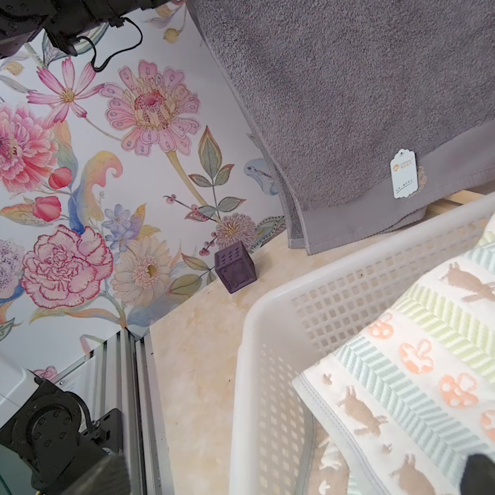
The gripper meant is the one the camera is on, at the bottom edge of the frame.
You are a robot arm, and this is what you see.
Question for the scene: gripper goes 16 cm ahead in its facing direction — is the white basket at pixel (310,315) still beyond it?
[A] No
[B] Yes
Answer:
B
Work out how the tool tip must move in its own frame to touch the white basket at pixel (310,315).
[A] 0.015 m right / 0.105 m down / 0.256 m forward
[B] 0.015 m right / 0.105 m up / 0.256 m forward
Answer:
A
